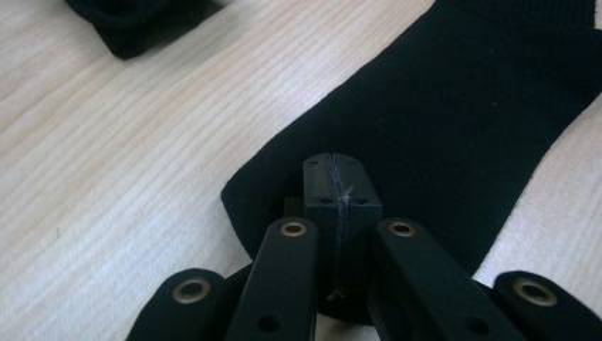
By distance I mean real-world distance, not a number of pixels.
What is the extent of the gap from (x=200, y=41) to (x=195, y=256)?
0.10 meters

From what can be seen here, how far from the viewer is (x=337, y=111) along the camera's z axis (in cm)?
11.7

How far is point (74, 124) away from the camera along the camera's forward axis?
0.416 ft

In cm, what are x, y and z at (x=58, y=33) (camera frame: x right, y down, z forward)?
(-11.8, -6.7, 14.9)

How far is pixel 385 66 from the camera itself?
0.444 ft

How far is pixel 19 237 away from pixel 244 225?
82 millimetres

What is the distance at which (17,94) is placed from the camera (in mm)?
133

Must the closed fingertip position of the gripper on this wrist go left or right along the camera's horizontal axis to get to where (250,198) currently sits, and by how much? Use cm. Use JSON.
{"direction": "left", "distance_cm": 2.5}

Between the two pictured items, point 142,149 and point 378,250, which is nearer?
point 378,250

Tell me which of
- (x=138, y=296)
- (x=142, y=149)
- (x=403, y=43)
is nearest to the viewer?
(x=138, y=296)

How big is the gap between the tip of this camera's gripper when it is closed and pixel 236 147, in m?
0.04

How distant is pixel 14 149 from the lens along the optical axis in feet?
0.40

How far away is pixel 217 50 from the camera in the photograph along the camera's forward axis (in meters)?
0.15

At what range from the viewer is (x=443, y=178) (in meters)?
0.10

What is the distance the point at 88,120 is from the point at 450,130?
5.69 inches

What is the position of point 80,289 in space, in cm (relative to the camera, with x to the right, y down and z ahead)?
(-7.2, 3.9, 10.0)

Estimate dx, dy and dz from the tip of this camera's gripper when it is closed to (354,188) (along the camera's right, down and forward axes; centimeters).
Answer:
(0.5, -0.3, -3.1)

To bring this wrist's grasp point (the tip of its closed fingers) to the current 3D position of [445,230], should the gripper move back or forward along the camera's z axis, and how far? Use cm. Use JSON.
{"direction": "back", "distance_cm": 1.9}

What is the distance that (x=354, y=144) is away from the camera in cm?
10.9

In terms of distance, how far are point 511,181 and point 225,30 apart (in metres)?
0.14

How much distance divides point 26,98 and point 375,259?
0.517ft

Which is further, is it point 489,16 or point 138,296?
point 489,16

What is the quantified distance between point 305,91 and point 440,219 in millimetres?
76

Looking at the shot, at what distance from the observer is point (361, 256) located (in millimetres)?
80

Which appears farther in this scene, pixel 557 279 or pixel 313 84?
pixel 313 84

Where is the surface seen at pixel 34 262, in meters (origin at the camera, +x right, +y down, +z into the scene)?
(-0.090, 0.031, 0.103)

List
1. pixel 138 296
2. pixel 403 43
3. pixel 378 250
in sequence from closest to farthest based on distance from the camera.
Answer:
pixel 378 250, pixel 138 296, pixel 403 43
